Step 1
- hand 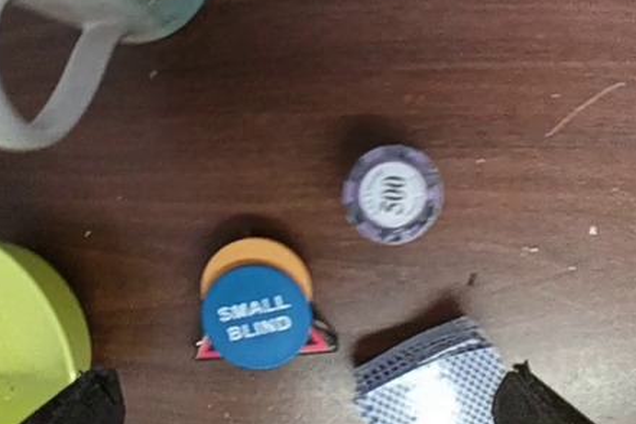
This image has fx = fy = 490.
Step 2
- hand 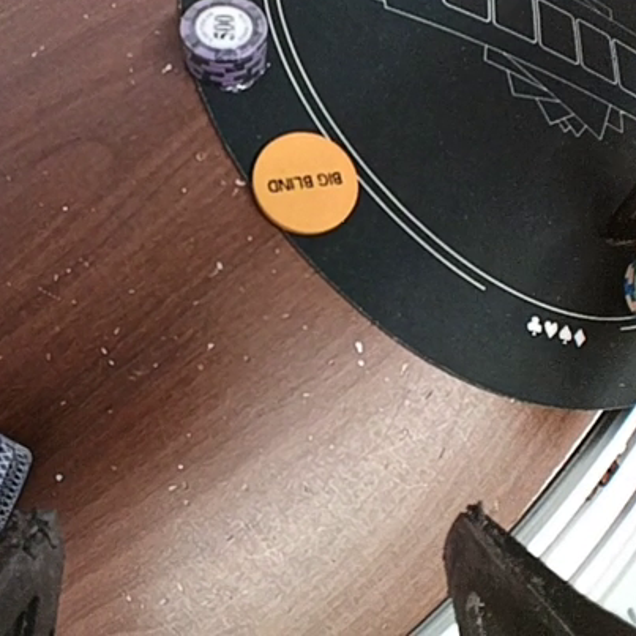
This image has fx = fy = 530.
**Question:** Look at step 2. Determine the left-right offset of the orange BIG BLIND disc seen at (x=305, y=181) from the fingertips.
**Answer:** It comes to 2 centimetres right.

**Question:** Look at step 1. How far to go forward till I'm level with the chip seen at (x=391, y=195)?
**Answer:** Estimated 11 centimetres.

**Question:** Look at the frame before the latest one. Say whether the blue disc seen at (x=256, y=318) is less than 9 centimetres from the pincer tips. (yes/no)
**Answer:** no

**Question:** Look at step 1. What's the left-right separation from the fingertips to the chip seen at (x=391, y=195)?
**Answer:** 3 centimetres right or so.

